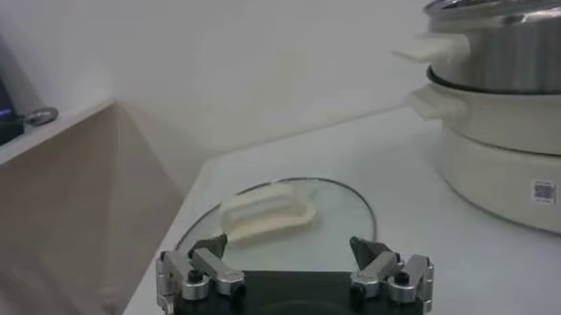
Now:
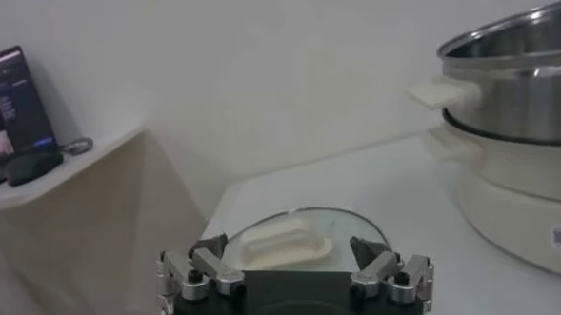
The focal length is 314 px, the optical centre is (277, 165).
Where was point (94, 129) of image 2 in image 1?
[58, 102]
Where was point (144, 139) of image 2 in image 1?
[115, 112]
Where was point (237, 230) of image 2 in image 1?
[217, 203]
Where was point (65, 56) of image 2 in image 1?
[21, 18]
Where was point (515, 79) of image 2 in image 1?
[502, 27]
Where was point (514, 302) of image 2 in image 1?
[494, 256]
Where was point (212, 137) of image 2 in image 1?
[188, 109]
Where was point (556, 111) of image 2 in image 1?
[544, 59]
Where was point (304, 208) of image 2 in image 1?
[286, 179]
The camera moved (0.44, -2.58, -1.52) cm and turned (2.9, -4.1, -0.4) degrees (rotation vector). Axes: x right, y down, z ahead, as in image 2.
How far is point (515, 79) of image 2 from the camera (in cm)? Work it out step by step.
Match in image 1: (502, 27)
Lens distortion: small
With the camera's turn undone = (502, 27) rotated by (-2.9, 4.1, 0.4) degrees = (533, 40)
Disparity in y = 40 - 79 = -39 px
Pixels from centre = 40 - 165 = -125 px
Depth = (focal length * move down - pixels from centre * move ahead) / disparity = (314 * (-2.58) - (-125) * (-1.52)) / (-39) = (-810.12 - 190) / (-39) = -1000.12 / (-39) = 25.6 cm
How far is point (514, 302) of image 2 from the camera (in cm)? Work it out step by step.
Match in image 1: (494, 256)
Lens distortion: small
With the camera's turn undone = (494, 256) rotated by (-2.9, 4.1, 0.4) degrees = (532, 281)
Disparity in y = 281 - 302 = -21 px
Pixels from centre = 281 - 165 = 116 px
Depth = (focal length * move down - pixels from centre * move ahead) / disparity = (314 * (-2.58) - 116 * (-1.52)) / (-21) = (-810.12 - (-176.32)) / (-21) = -633.8 / (-21) = 30.2 cm
